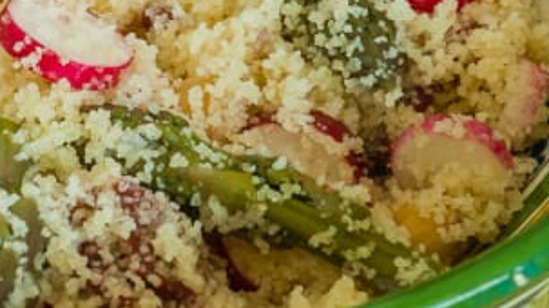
the green asparagus spear at <263, 198> real width: 1 cm
viewer distance to the green asparagus spear at <263, 198>: 33 cm
